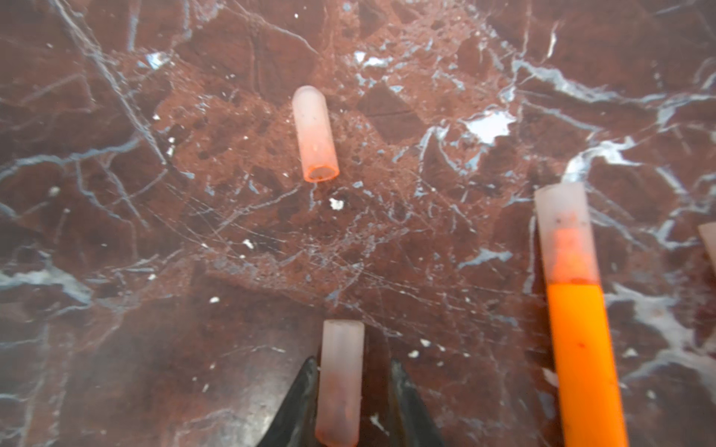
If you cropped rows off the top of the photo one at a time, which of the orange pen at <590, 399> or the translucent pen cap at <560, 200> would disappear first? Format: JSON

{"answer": "the translucent pen cap"}

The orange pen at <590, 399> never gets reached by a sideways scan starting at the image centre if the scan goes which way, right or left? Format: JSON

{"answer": "left"}

